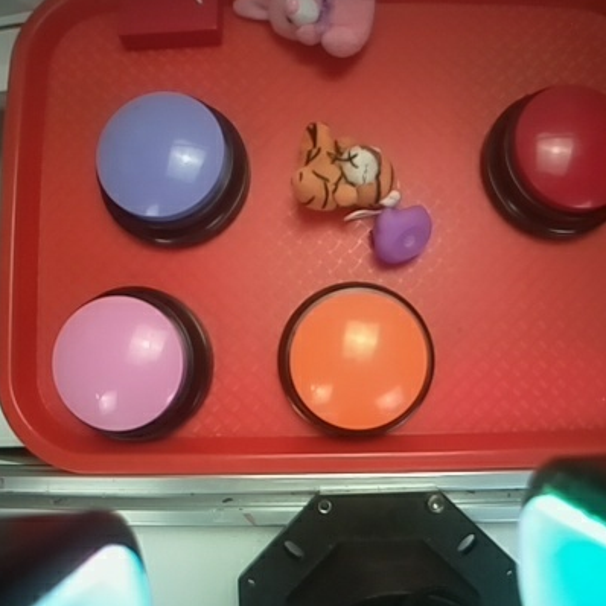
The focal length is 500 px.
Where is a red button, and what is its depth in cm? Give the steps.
Pixel: (573, 160)
Edge pixels: (575, 87), (575, 212)
Span in pixels = 212 - 87 = 125 px
True span ~ 6.8 cm
Distance = focal length * true span / span in pixels = 500 * 6.8 / 125 = 27.2 cm
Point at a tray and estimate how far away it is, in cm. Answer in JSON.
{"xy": [570, 344], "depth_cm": 29.2}
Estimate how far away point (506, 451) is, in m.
0.278
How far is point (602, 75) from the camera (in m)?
0.299
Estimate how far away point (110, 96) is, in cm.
29.5
